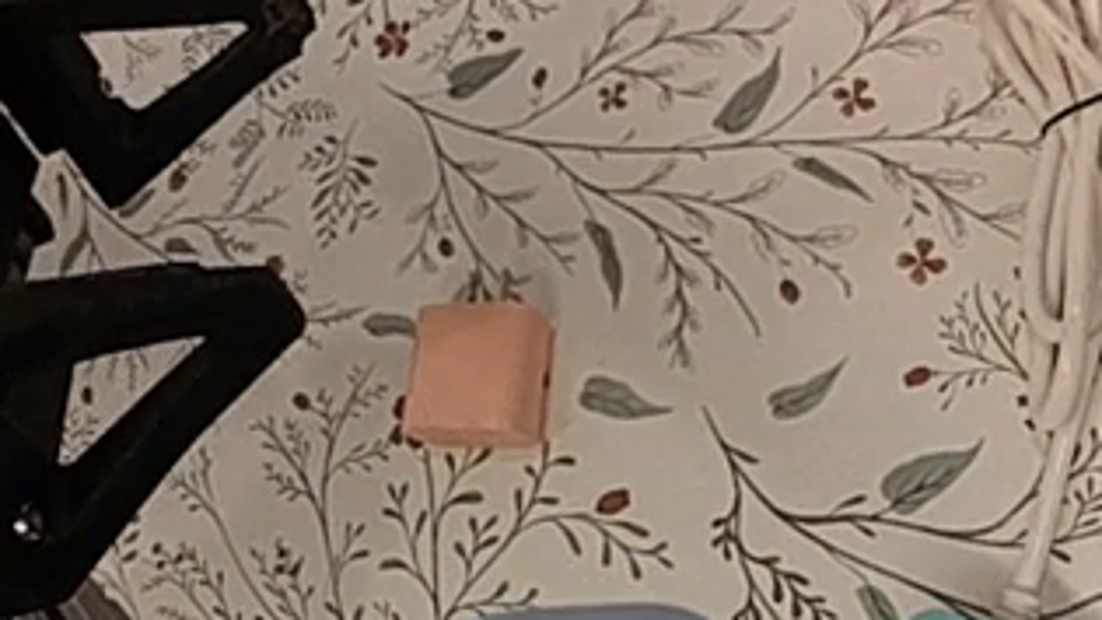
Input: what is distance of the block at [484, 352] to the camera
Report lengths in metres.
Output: about 0.374 m
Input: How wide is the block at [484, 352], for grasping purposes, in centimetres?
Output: about 4.2 cm
